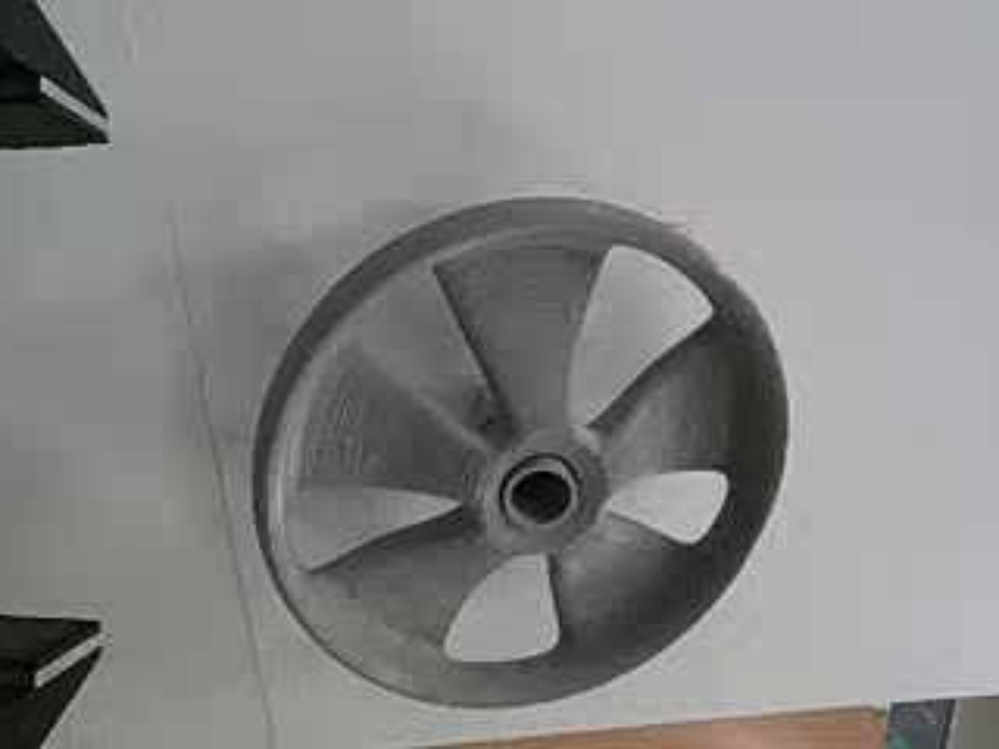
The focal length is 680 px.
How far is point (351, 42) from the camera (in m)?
0.366
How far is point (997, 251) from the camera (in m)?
0.420
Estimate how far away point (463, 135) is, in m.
0.385
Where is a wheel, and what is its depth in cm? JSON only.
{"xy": [532, 472], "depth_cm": 35.0}
